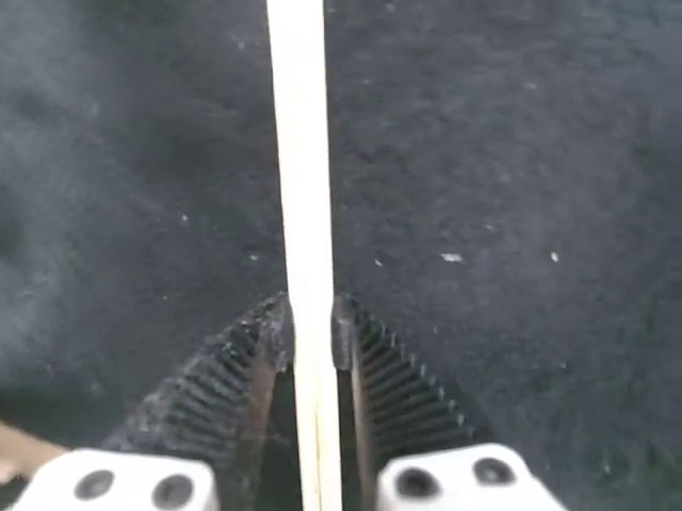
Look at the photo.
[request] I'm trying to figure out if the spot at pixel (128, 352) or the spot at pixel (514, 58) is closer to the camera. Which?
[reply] The spot at pixel (514, 58).
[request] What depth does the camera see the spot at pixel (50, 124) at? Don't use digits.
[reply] Twelve centimetres.
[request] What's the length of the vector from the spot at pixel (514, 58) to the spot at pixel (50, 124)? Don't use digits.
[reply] Eleven centimetres.
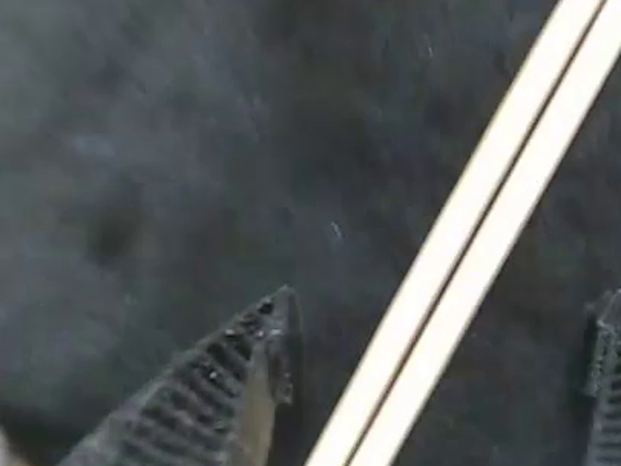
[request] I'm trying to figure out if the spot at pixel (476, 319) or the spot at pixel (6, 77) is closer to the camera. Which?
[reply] The spot at pixel (476, 319).
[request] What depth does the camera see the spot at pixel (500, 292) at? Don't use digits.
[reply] Fourteen centimetres.
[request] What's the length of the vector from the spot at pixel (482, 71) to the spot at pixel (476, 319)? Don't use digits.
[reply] Five centimetres.
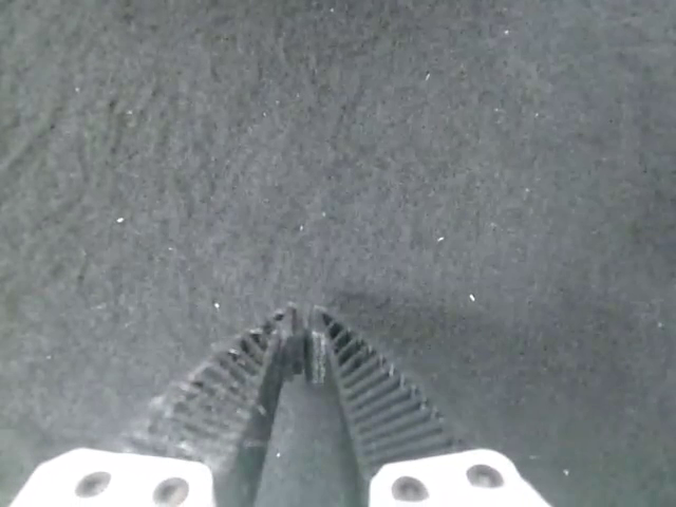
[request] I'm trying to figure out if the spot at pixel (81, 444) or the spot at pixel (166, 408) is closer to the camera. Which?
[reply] The spot at pixel (166, 408).
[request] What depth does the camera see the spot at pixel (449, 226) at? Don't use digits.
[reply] Fourteen centimetres.
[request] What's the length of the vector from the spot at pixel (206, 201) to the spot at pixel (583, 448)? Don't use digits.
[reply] Thirteen centimetres.
